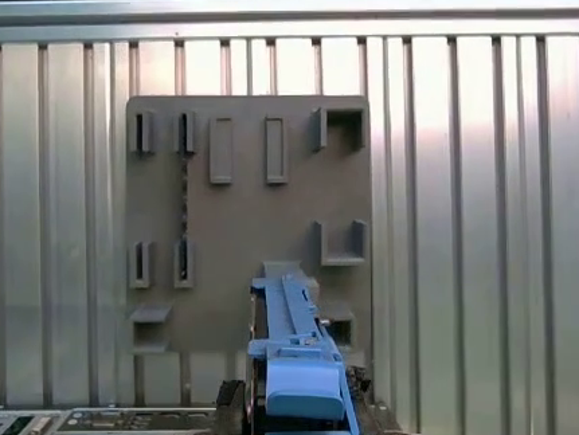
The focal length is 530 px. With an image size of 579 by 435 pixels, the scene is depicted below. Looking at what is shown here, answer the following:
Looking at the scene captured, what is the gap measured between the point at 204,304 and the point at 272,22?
249mm

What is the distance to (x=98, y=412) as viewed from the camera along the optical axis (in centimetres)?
43.6

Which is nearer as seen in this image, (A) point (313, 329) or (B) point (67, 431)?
(A) point (313, 329)

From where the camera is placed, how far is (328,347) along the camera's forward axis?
155 millimetres

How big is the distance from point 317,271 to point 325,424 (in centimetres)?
33.1

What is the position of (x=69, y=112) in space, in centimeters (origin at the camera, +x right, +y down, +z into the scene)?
(-18.9, -9.0, 44.1)

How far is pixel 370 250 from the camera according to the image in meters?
0.46

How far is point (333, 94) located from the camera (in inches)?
17.99

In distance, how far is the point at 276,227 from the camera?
0.45 m

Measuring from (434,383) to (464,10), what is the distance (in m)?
0.33

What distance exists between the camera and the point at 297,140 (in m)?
0.45

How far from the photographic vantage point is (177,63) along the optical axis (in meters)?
0.45

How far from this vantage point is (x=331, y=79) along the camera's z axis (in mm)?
456

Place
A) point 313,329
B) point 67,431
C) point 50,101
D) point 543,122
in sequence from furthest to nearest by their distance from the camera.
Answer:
point 543,122, point 50,101, point 67,431, point 313,329

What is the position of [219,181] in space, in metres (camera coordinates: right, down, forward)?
(-0.058, -0.030, 0.435)

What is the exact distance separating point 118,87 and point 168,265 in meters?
0.16

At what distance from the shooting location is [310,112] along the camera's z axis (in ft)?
1.47

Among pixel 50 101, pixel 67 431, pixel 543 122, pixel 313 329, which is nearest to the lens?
pixel 313 329

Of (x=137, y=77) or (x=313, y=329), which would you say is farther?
(x=137, y=77)

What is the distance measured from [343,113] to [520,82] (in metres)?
0.17

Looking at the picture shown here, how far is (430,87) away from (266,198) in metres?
0.17

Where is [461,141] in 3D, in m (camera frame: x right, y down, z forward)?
(0.149, -0.067, 0.467)

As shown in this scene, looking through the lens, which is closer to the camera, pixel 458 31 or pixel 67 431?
pixel 67 431
